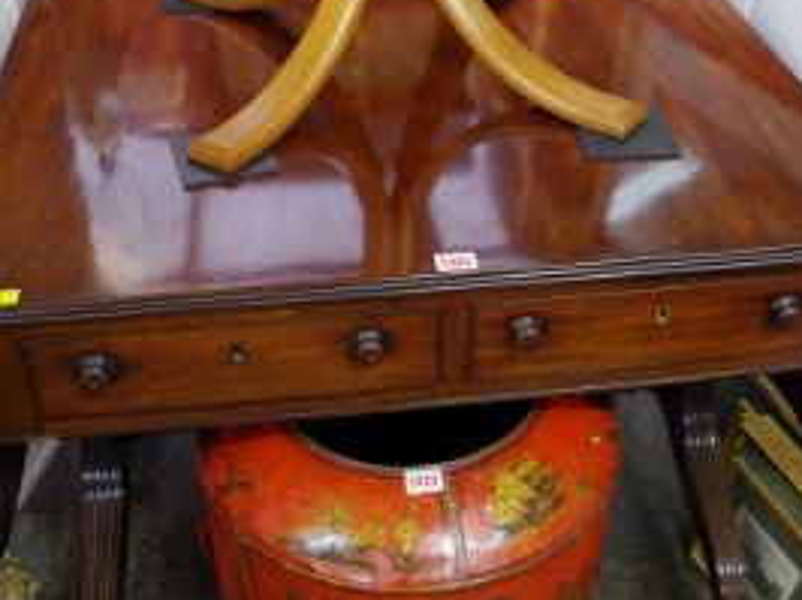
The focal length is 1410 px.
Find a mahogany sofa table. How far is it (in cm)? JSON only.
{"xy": [375, 218], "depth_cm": 130.3}
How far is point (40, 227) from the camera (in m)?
1.287
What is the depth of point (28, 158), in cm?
137.5
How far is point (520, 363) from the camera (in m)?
1.341
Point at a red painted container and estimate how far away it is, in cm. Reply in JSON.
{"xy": [411, 547], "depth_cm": 137.7}
